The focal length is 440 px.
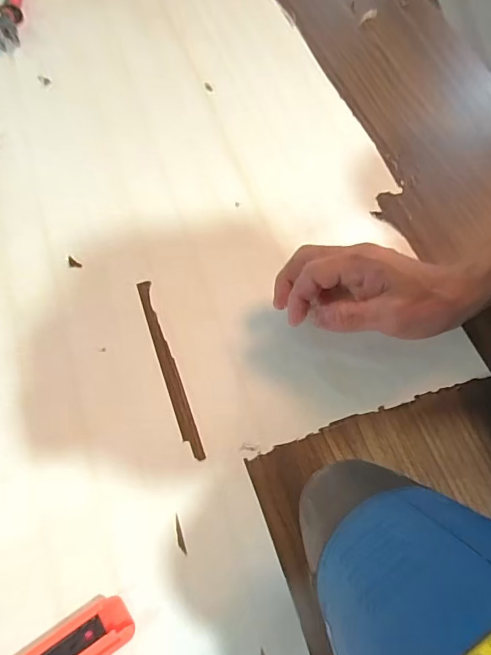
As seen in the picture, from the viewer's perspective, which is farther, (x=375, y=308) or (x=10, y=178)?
(x=10, y=178)

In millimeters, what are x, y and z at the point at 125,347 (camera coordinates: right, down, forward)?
(-95, 22, 375)

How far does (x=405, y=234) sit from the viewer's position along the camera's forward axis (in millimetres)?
403

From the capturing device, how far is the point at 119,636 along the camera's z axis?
0.819ft

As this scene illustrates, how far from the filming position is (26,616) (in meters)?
0.276

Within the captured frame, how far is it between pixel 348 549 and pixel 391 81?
54.5cm

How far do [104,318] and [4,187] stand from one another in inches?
7.86

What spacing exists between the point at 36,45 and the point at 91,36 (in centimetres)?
6.5

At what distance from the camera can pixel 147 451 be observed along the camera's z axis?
0.322 m

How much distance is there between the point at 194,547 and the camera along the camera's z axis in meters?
0.284

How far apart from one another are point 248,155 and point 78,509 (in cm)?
41.6

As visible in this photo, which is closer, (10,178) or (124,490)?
(124,490)

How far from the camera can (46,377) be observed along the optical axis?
0.371 meters

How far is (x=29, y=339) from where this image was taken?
39.6 cm

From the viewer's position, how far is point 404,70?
54.7cm

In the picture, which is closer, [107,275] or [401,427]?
[401,427]

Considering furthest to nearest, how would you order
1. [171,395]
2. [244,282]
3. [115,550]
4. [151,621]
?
[244,282] > [171,395] > [115,550] > [151,621]

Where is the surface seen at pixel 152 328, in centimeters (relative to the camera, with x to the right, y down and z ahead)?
(-7.4, 0.6, 38.4)

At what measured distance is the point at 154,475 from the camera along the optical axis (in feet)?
1.028

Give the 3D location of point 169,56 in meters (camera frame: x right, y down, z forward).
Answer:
(-0.081, -0.304, 0.589)

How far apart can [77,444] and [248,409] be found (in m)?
0.128

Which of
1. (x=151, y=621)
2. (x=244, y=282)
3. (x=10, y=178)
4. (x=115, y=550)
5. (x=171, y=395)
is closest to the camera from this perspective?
(x=151, y=621)

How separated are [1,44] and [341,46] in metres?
0.403
